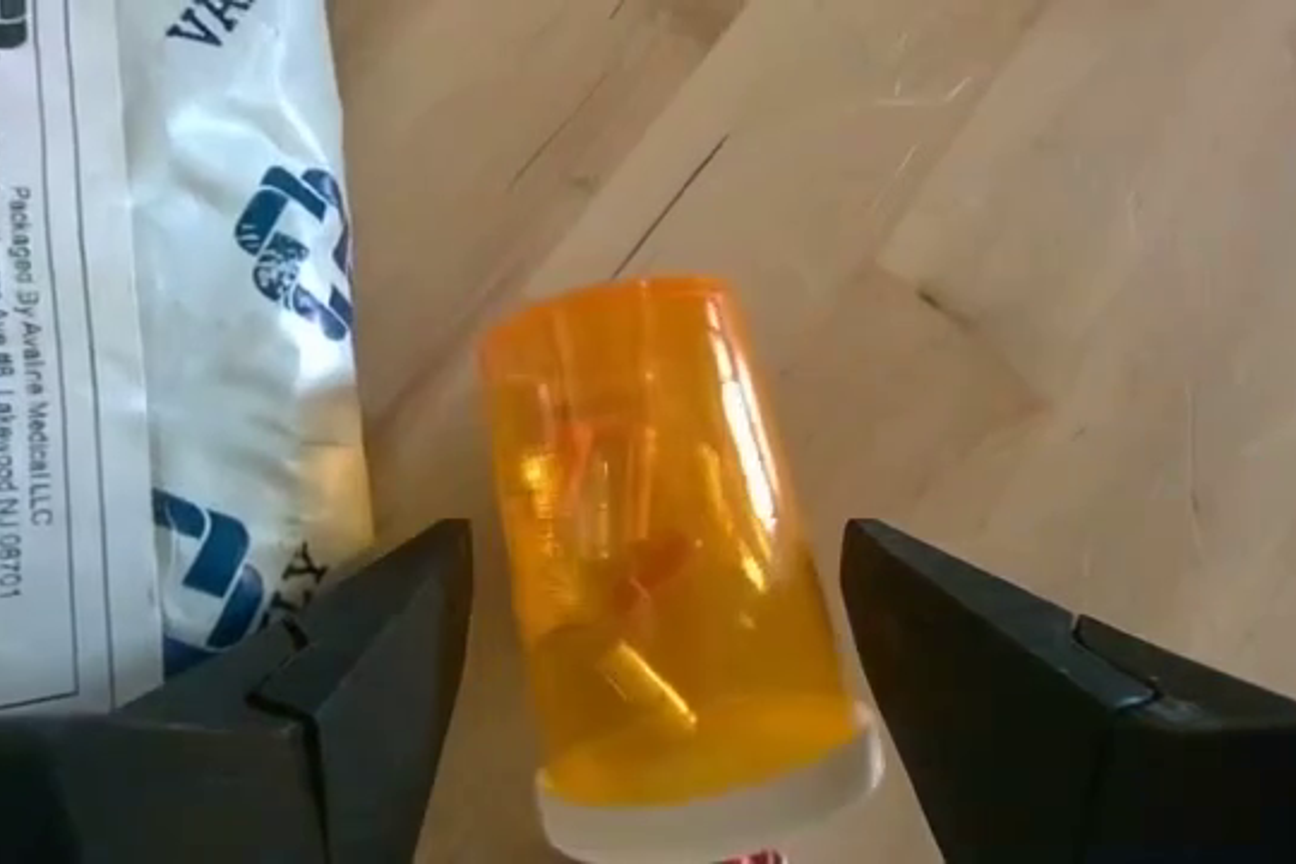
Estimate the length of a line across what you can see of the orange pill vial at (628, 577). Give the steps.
Real size ≈ 3.8 cm
Endpoints: (513, 593), (810, 552)
Size in pixels = √((810 − 513)² + (593 − 552)²) = 300 px
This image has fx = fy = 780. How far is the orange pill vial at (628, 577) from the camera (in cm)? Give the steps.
Distance = focal length × real size ÷ size in pixels = 780 × 3.8 ÷ 300 = 9.9 cm
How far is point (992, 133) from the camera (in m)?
0.142
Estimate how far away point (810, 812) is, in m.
0.092
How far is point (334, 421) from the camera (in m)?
0.094
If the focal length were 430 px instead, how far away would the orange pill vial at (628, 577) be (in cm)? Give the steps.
Distance = focal length × real size ÷ size in pixels = 430 × 3.8 ÷ 300 = 5.4 cm
